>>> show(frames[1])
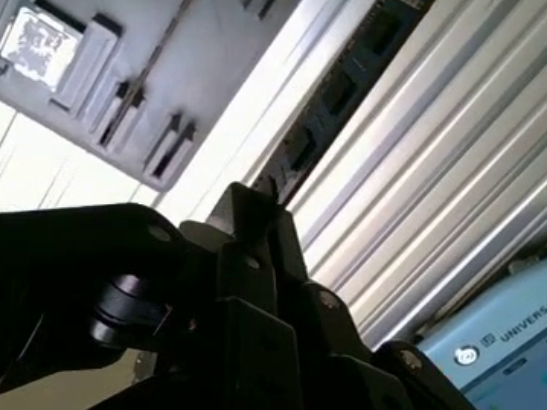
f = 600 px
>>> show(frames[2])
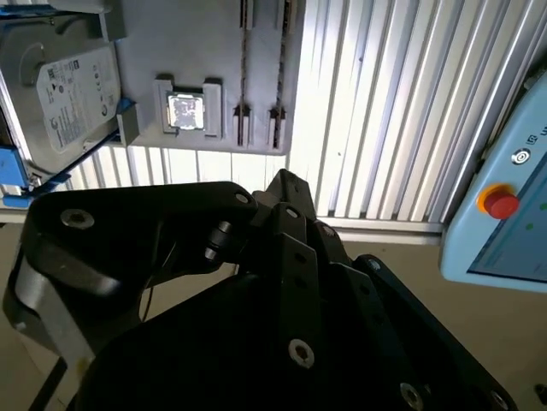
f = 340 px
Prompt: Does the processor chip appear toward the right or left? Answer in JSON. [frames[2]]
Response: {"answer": "left"}

